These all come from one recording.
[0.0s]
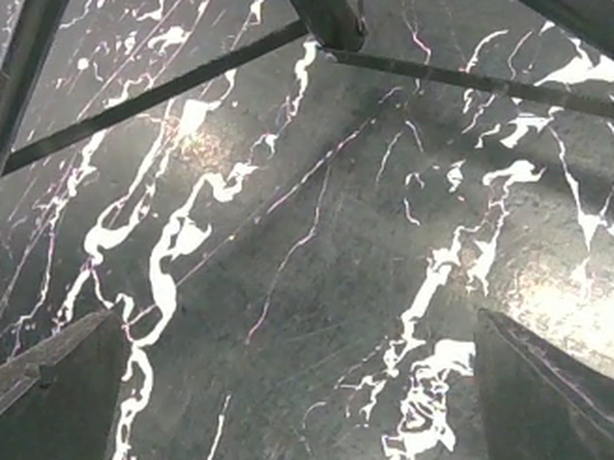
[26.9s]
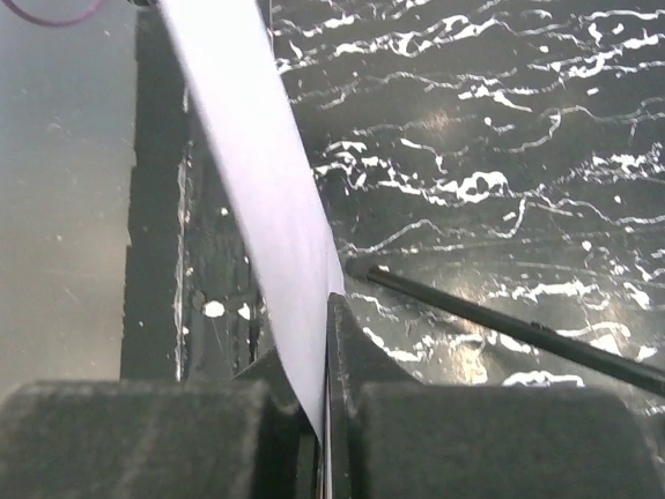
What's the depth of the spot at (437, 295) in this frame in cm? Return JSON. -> {"estimate_cm": 32.1}
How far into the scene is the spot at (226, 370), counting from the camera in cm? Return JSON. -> {"estimate_cm": 38.9}
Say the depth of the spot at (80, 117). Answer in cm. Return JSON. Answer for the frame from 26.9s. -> {"estimate_cm": 47.1}
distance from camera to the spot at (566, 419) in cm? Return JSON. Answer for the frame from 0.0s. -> {"estimate_cm": 9.7}
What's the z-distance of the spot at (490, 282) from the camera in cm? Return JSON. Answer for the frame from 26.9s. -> {"estimate_cm": 37.2}
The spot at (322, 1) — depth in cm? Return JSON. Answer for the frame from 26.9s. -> {"estimate_cm": 46.3}
